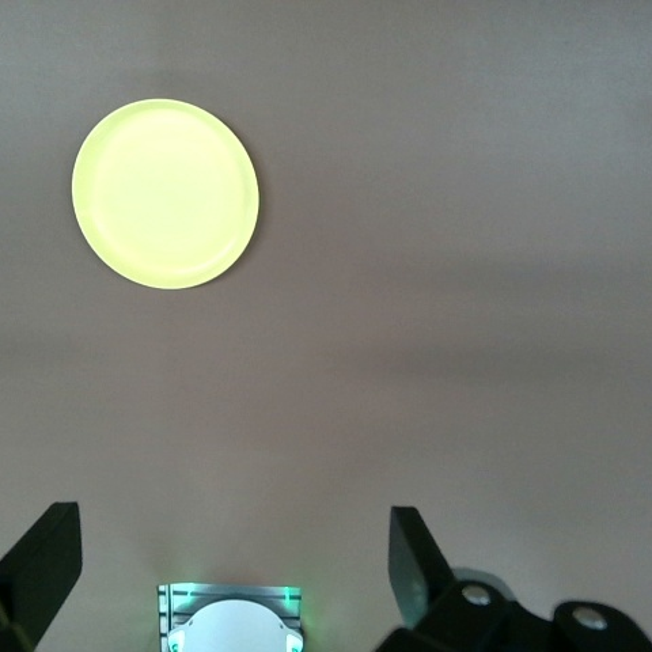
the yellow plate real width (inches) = 7.3
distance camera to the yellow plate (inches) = 20.9
